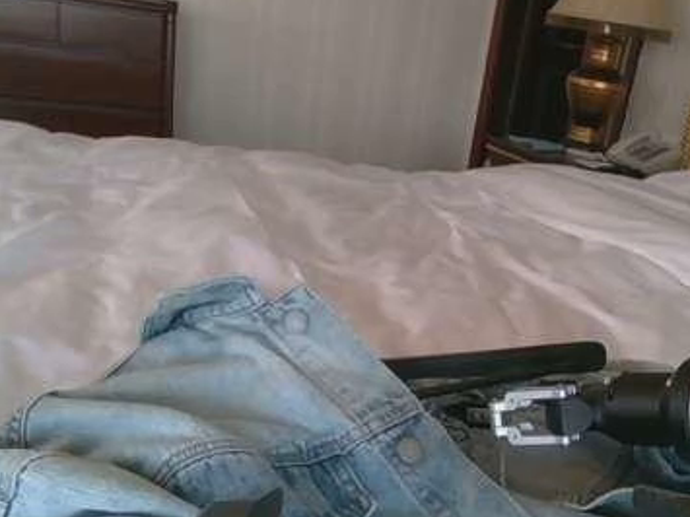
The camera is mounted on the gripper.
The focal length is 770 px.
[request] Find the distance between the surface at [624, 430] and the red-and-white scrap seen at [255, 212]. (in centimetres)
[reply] I don't see any red-and-white scrap in this image.
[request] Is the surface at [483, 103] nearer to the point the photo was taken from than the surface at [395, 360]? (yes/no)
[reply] no
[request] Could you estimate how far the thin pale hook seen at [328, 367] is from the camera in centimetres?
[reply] I can't answer that: there isn't a thin pale hook in the photo.
